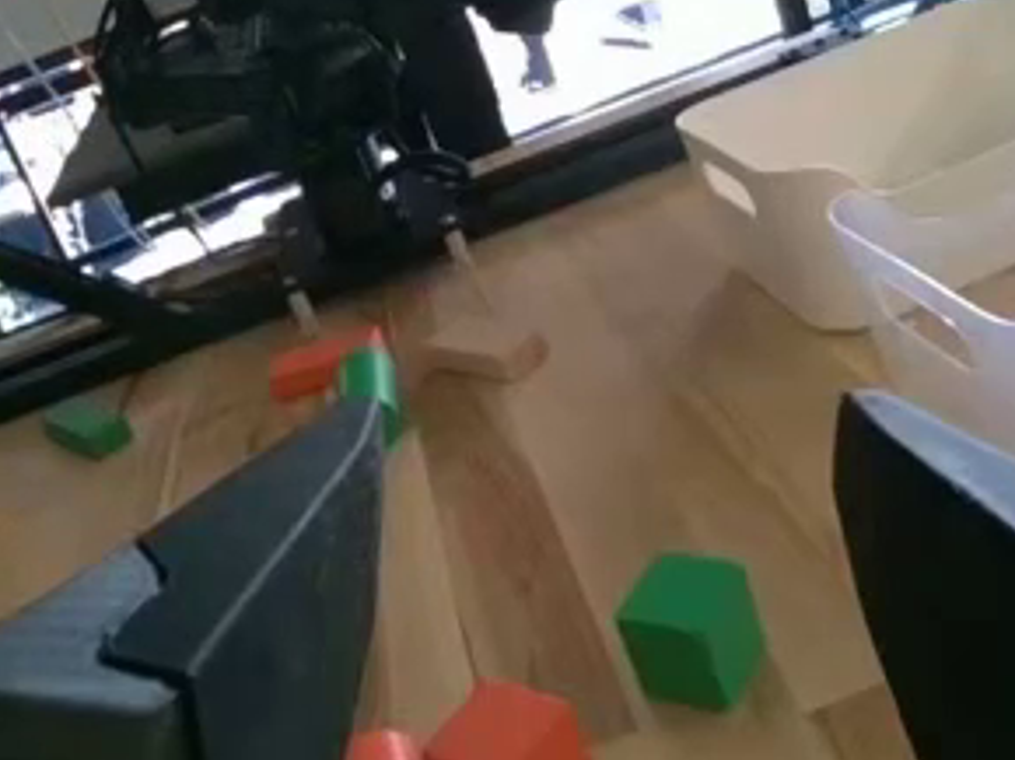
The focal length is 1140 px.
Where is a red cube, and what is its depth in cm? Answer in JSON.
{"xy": [502, 758], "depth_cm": 29.5}
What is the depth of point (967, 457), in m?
0.090
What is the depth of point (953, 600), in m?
0.083
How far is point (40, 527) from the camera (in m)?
0.573
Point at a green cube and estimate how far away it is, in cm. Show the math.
Location: (694, 628)
Edges: (669, 553), (711, 709)
Apparent span = √((711 − 669)² + (709 − 553)²) = 162 px
Actual span ≈ 4.5 cm
Distance = focal length × actual span ÷ apparent span = 1140 × 4.5 ÷ 162 = 31.7 cm
